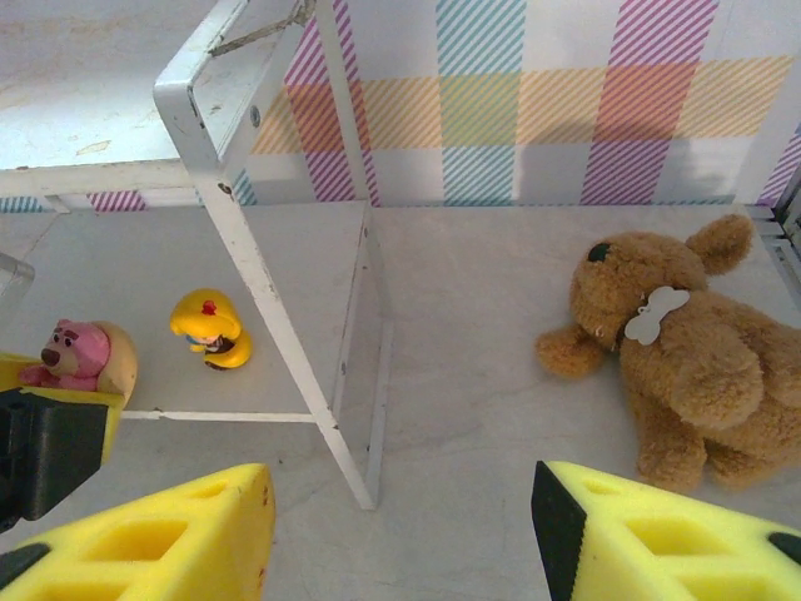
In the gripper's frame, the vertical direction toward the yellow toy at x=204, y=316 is down.
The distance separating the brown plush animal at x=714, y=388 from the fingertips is 289 mm.
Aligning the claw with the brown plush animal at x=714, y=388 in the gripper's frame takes 196 mm right and 110 mm down.
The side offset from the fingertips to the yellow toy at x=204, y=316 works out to 110 mm left.
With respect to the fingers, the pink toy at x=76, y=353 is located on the left.
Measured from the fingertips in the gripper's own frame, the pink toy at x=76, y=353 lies 181 mm left, 74 mm down and 164 mm forward.
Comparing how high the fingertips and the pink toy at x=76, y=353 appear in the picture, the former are lower.
